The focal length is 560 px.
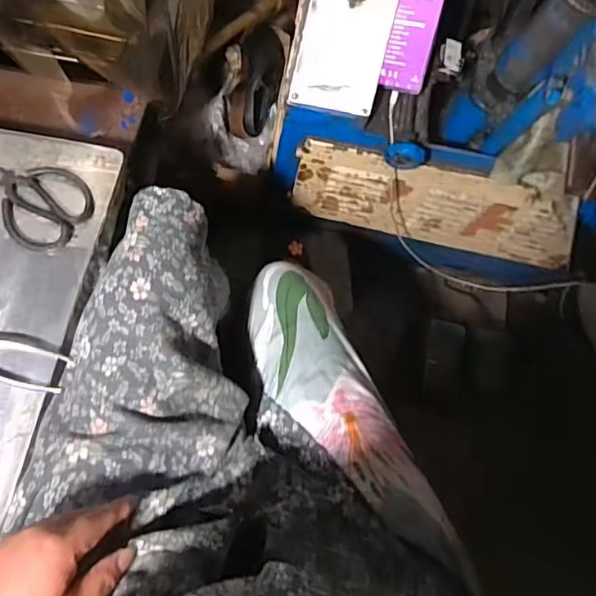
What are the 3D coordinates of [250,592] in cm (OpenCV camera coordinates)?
(-3.2, 16.6, 36.4)

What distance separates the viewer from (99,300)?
550 millimetres

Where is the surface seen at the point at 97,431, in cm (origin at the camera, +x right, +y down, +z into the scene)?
(-18.5, 11.6, 51.8)

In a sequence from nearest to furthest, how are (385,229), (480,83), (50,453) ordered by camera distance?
(50,453) → (480,83) → (385,229)

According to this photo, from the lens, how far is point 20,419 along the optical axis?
1.810 feet

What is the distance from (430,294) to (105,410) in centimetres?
97.3

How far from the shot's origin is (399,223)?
1.141 m

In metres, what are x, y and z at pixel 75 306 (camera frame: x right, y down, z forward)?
(-0.241, 0.006, 0.584)

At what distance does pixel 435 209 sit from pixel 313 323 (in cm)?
48.5

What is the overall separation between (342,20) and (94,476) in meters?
0.668

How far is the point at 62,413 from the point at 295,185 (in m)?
0.663

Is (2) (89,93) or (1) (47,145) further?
(2) (89,93)

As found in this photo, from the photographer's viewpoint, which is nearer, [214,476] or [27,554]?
[27,554]

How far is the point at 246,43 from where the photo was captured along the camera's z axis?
3.573 feet

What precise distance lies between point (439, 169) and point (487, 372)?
0.571 meters

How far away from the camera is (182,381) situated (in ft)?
1.808

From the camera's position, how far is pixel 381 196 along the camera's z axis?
3.431 feet

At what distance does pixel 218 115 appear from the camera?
43.47 inches

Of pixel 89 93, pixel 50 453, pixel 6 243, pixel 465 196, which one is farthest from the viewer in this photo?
pixel 465 196

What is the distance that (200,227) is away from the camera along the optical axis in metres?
0.626

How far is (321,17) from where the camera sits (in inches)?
30.22

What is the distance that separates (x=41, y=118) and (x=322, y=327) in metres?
0.482

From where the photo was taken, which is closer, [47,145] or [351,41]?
[47,145]
